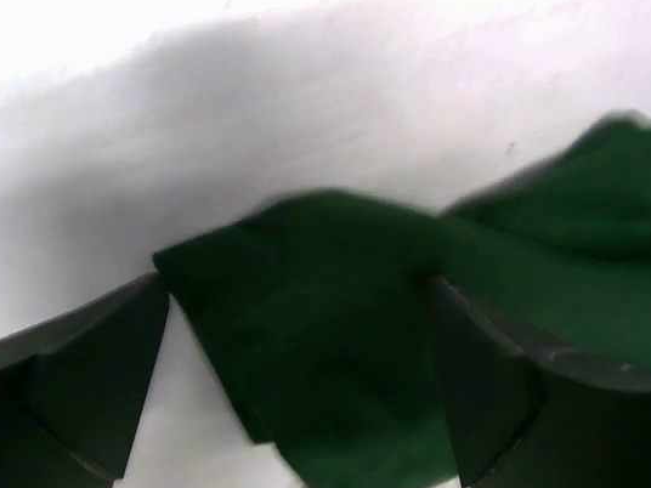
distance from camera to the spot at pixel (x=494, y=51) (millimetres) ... 145
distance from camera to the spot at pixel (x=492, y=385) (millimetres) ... 95
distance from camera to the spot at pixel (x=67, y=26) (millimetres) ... 114
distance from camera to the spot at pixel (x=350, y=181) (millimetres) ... 149
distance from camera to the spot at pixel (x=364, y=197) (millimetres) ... 151
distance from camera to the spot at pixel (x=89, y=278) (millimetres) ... 140
